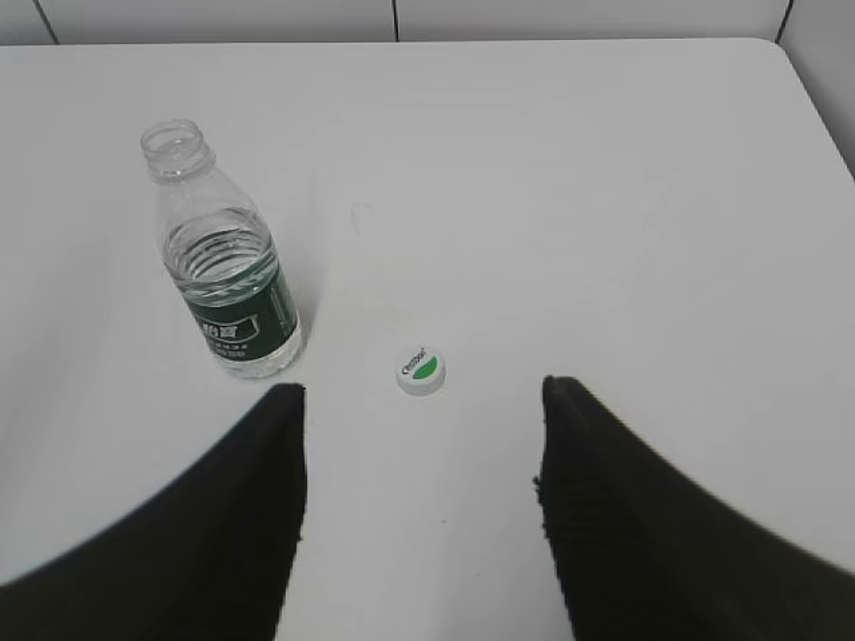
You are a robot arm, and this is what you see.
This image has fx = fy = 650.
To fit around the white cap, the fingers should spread 30 mm.
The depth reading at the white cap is 405 mm.
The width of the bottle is 55 mm.
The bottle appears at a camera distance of 343 mm.
